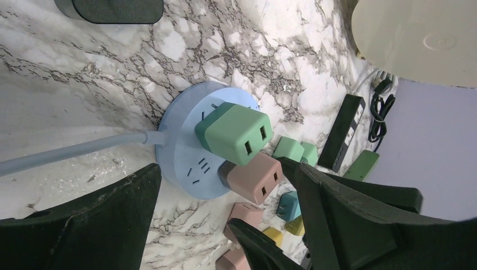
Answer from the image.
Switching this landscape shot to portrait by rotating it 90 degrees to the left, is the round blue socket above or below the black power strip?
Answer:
Below
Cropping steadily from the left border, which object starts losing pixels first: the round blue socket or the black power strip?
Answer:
The round blue socket
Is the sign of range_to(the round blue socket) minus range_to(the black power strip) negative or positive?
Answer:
Negative
